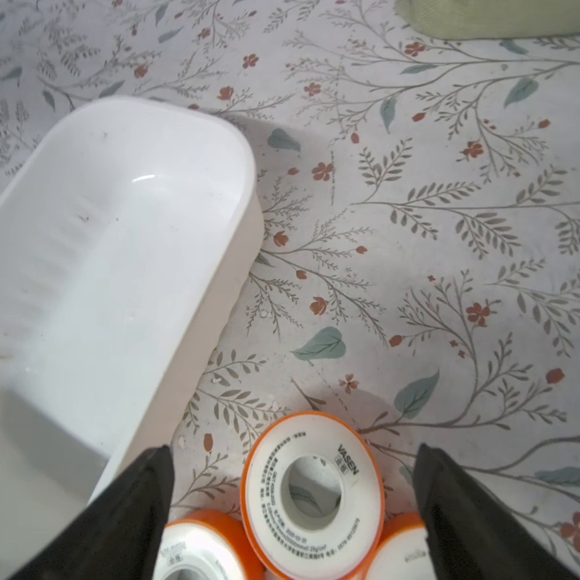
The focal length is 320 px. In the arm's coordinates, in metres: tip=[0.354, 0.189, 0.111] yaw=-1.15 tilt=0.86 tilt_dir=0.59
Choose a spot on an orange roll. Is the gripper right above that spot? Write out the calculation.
Orange roll: pixel (311, 494)
Going straight down, the gripper lands at: (324, 448)
Error right in the picture ~ -0.010 m
Error up in the picture ~ -0.024 m
Picture right, in the arm's axes = (cos(yaw), sin(yaw)) = (cos(-1.15), sin(-1.15)) = (0.408, -0.913)
Picture up, in the arm's axes = (-sin(yaw), cos(yaw)) = (0.913, 0.408)
Move = error right * picture right + error up * picture up = -0.010 * (0.408, -0.913) + (-0.024) * (0.913, 0.408) = (-0.026, -0.001) m
New position = tip + move = (0.354, 0.189) + (-0.026, -0.001) = (0.328, 0.188) m
Length of the move = sqrt((-0.026)**2 + (-0.001)**2) = 0.026 m
Lined up (within 0.02 m)? 0.026 >= 0.02, so no
